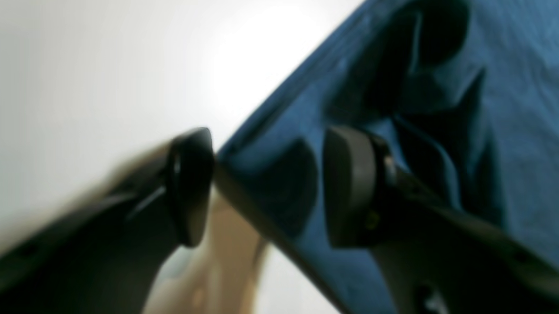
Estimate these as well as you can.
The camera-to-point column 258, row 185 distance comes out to 12.8 cm.
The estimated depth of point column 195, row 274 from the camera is 11.8 cm.
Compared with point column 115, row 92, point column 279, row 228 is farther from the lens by 2.7 cm.
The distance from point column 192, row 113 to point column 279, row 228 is 6.5 cm.
